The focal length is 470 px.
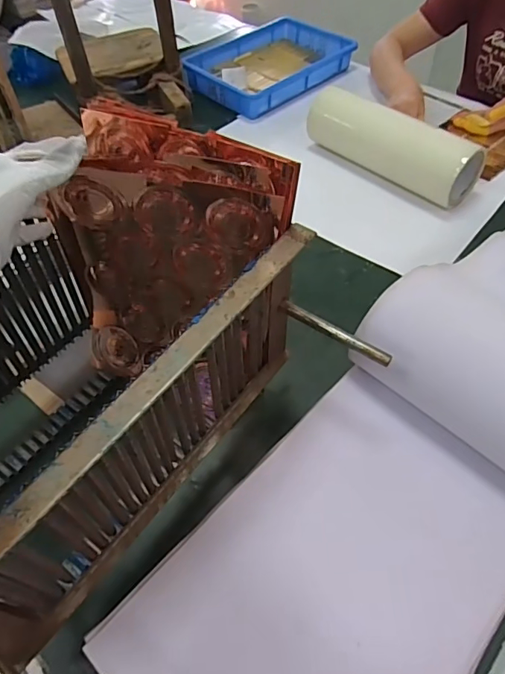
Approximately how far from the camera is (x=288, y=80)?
40.49 inches

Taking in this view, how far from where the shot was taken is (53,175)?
367 millimetres

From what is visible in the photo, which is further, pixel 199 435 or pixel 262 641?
pixel 199 435

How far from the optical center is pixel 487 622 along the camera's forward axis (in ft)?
1.334

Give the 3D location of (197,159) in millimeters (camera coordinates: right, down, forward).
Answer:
(-48, -152, 406)

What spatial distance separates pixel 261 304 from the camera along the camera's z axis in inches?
18.32

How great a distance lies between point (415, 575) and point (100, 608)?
301mm

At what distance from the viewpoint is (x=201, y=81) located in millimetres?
1044

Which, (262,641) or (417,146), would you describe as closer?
(262,641)

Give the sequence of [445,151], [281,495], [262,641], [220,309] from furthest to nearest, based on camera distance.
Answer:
[445,151], [281,495], [262,641], [220,309]

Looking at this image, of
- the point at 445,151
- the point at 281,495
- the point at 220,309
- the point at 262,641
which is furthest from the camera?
the point at 445,151

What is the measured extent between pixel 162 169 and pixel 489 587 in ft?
1.541

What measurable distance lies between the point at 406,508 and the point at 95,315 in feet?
1.420

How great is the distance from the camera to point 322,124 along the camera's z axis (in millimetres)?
890

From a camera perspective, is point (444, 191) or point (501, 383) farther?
point (444, 191)

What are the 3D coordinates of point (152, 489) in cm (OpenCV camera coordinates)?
(-9.8, 14.9, 46.2)

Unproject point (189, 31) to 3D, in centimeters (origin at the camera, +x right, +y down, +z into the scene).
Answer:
(-17.8, -86.2, 133.5)

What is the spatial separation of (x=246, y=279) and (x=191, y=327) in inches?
2.59

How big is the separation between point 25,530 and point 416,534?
0.351m

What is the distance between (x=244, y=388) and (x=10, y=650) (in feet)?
1.001

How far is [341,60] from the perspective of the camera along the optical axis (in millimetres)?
1110

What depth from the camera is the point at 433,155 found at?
76.0 cm

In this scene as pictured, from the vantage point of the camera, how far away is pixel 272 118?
1018 millimetres
